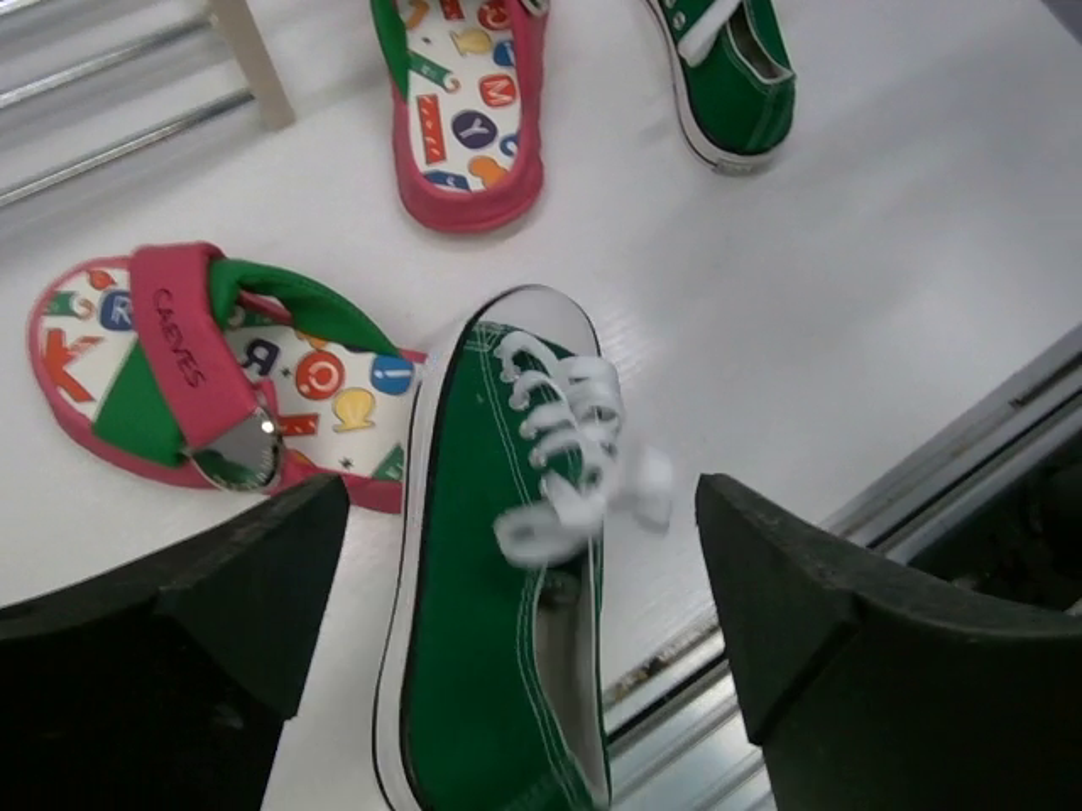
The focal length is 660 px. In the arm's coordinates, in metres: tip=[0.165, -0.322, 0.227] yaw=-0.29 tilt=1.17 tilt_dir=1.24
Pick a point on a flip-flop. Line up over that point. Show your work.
Flip-flop: pixel (186, 364)
Spot straight below the gripper: (494, 554)
Offset right in the picture ≈ -0.140 m
Offset up in the picture ≈ 0.076 m
Picture right, in the arm's axes = (cos(yaw), sin(yaw)) = (cos(-0.29), sin(-0.29)) = (0.958, -0.286)
Picture up, in the arm's axes = (-sin(yaw), cos(yaw)) = (0.286, 0.958)
Move = offset right · picture right + offset up · picture up = -0.140 · (0.958, -0.286) + 0.076 · (0.286, 0.958) = (-0.112, 0.113) m
Goal = tip + move = (0.165, -0.322) + (-0.112, 0.113) = (0.053, -0.209) m
Length of the move = √((-0.112)² + 0.113²) = 0.159 m
Already lined up (within 0.02 m)? 0.159 ≥ 0.02, so no
